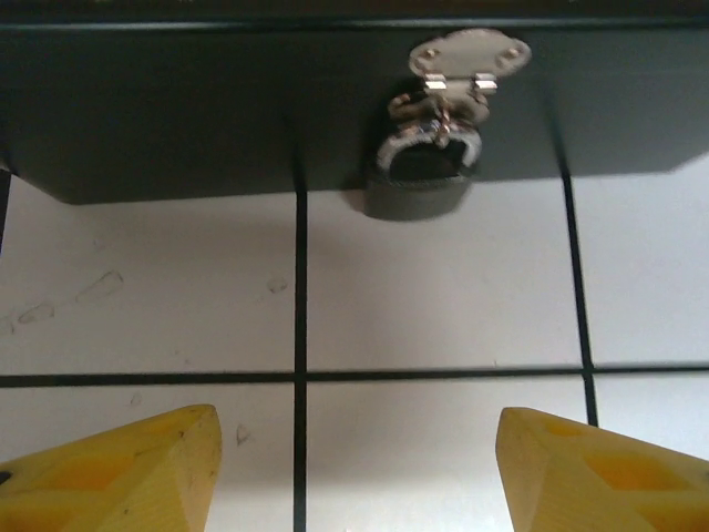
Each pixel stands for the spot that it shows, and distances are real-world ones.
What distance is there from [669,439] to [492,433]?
0.209ft

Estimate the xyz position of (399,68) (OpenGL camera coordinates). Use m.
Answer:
(0.010, 0.041, -0.089)

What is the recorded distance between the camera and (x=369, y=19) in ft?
0.253

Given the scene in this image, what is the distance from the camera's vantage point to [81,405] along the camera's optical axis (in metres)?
0.136

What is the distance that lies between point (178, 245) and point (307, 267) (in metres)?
0.044

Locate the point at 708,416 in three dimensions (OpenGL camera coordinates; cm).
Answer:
(12.6, -5.2, -15.3)

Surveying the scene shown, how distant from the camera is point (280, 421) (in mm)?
140

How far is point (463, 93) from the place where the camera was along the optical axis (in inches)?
3.89

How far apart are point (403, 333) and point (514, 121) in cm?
7.4

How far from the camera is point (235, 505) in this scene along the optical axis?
0.441ft

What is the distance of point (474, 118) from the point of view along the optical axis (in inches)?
4.26

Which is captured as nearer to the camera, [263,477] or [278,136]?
[278,136]

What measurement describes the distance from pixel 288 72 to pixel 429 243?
3.31 inches

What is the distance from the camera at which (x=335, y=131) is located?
0.375ft

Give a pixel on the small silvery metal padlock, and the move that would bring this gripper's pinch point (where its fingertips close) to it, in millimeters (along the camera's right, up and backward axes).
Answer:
(427, 166), offset (19, 62, -28)

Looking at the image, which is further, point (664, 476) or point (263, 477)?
point (263, 477)

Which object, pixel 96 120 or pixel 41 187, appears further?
pixel 41 187

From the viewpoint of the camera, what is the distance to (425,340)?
14.9 centimetres
